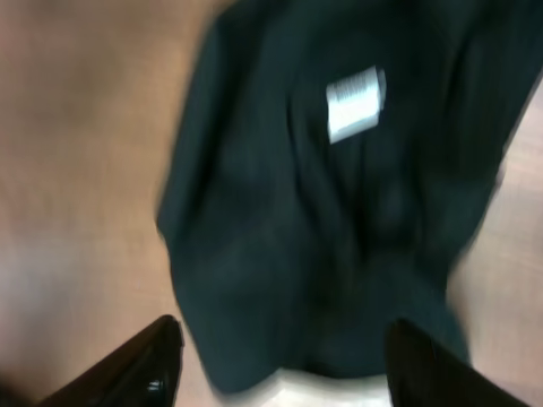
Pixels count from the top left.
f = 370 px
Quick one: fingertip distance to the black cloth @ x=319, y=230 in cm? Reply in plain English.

About 15.8 centimetres from the black cloth @ x=319, y=230.

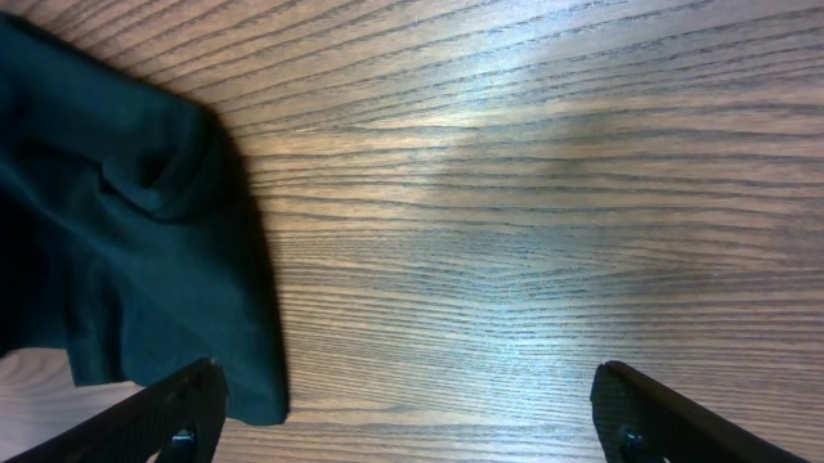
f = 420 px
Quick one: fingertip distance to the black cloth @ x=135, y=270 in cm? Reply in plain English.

About 21.3 centimetres from the black cloth @ x=135, y=270.

